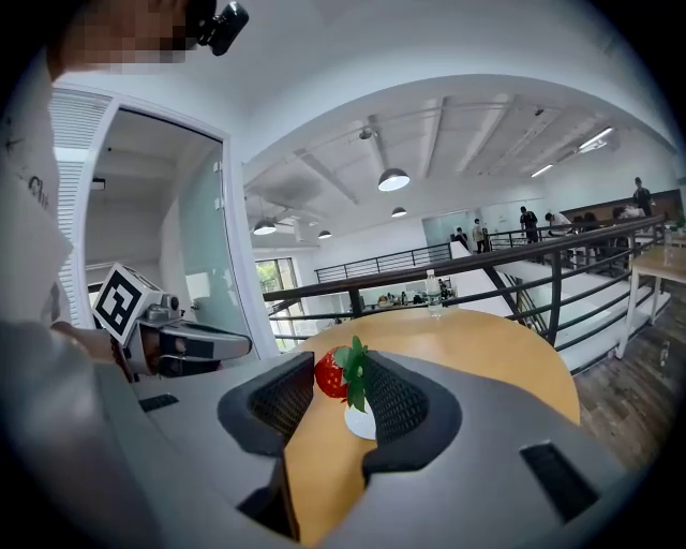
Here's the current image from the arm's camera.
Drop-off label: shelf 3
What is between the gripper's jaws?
A red strawberry with green leaves
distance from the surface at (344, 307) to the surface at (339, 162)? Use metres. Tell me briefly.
Close to 5.40m.
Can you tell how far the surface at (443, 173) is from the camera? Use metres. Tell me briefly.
The camera is 4.90m from the surface at (443, 173).
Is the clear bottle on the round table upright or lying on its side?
The bottle is standing upright.
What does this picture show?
A fisheye view from a gripper shows its jaws around a strawberry above a round wooden table, with a railing and people in a bright indoor space behind.
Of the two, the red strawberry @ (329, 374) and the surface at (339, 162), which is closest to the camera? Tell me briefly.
Should be the red strawberry @ (329, 374).
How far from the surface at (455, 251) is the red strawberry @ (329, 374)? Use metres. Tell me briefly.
~5.99m
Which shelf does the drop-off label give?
The label gives shelf 3.
